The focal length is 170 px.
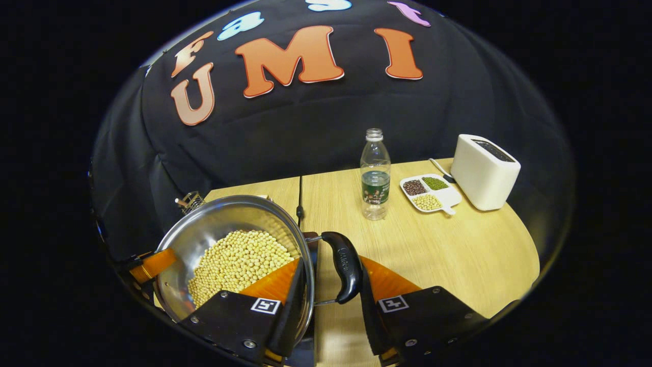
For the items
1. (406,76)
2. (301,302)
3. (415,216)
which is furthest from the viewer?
(406,76)

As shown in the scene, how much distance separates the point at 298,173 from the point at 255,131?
25.1cm

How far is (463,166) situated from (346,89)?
1.470ft

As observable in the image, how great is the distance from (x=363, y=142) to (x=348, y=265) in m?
0.534

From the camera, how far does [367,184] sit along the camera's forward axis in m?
0.298

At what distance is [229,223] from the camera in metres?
0.211

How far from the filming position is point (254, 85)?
0.401 m

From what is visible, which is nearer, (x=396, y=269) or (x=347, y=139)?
(x=396, y=269)

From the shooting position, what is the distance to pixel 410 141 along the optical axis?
0.561m

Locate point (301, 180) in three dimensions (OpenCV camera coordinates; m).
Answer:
(-0.084, -0.029, 0.559)

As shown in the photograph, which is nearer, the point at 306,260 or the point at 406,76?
the point at 306,260

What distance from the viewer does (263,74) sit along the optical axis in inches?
14.89

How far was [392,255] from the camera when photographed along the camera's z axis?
10.34 inches

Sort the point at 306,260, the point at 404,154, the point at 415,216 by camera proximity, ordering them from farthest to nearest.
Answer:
the point at 404,154
the point at 415,216
the point at 306,260

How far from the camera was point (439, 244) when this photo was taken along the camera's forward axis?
248mm

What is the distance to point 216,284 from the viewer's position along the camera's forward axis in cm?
14.4

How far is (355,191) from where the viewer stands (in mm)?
453

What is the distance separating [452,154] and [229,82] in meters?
1.007

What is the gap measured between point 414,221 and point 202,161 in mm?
851

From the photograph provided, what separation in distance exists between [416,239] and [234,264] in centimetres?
32.4

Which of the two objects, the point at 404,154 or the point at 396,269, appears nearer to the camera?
the point at 396,269

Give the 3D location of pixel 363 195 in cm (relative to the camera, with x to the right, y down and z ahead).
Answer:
(7.9, 1.9, 32.7)

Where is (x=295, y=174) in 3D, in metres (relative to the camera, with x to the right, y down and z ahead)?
(-0.122, -0.064, 0.646)
